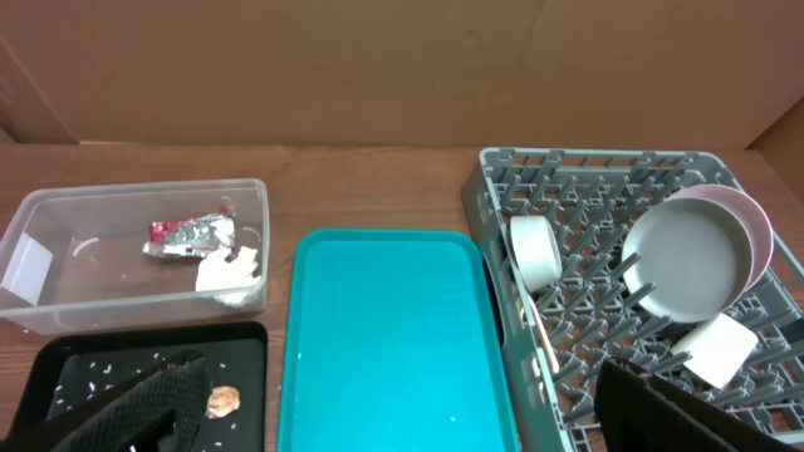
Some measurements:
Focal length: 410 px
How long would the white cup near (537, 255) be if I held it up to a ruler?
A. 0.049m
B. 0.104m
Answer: B
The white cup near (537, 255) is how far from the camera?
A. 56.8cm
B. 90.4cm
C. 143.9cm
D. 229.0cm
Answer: A
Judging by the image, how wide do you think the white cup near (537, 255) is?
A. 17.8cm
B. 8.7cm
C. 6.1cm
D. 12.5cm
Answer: C
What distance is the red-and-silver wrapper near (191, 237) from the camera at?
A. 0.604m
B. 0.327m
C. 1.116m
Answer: A
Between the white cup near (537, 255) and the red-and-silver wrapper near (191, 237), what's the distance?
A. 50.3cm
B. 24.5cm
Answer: A
